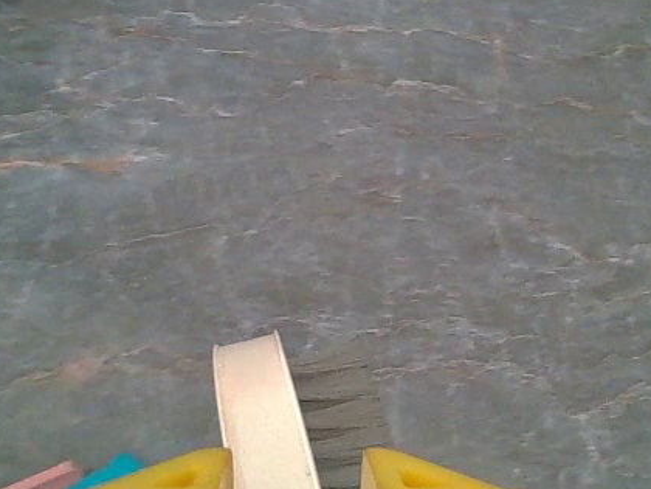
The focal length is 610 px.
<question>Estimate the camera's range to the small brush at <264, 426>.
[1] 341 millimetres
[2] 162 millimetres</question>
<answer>2</answer>
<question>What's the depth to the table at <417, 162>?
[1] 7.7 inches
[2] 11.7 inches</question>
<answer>2</answer>
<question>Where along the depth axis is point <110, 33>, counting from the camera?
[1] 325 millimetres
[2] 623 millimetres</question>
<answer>1</answer>
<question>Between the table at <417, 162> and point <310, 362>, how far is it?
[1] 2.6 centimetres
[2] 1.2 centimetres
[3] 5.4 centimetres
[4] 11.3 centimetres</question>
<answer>4</answer>
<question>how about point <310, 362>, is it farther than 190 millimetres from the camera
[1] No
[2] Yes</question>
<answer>2</answer>
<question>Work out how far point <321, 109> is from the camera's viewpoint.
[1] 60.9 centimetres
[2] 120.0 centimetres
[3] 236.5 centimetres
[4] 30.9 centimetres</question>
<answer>4</answer>
